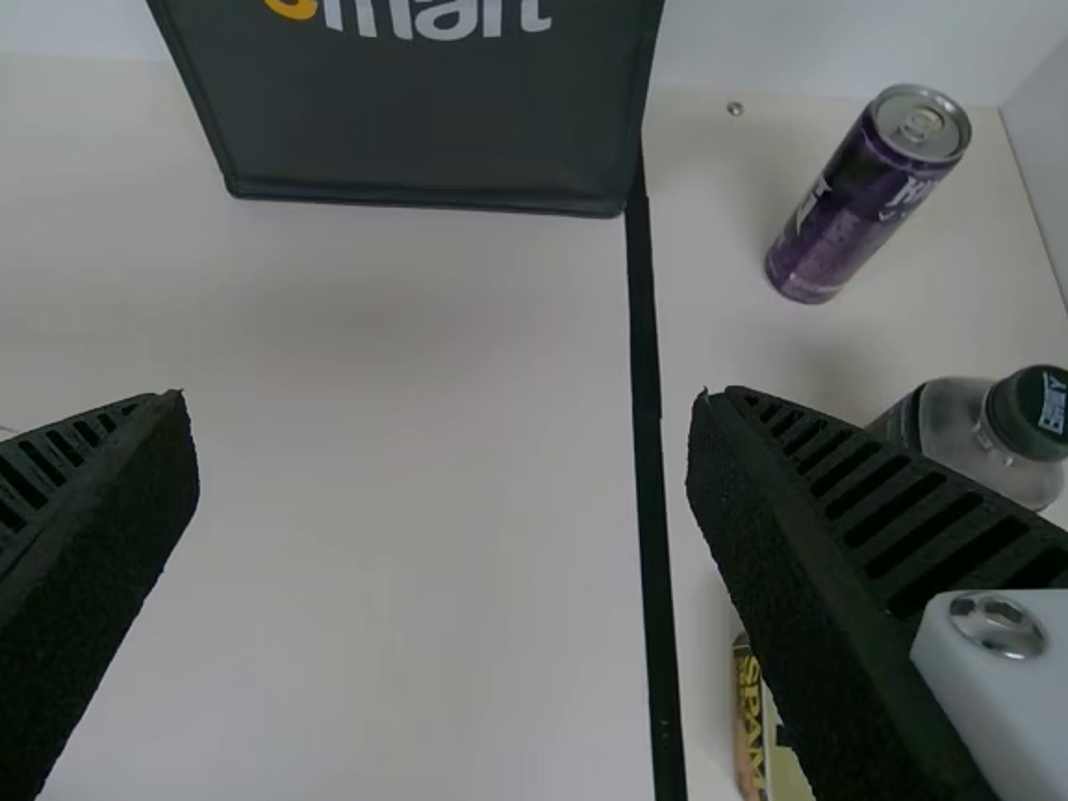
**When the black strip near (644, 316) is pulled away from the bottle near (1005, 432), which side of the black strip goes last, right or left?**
Right

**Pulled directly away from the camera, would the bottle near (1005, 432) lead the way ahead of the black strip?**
No

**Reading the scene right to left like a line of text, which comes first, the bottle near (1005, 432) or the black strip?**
The bottle

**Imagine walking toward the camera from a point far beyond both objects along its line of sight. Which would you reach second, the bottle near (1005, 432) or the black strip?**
The bottle

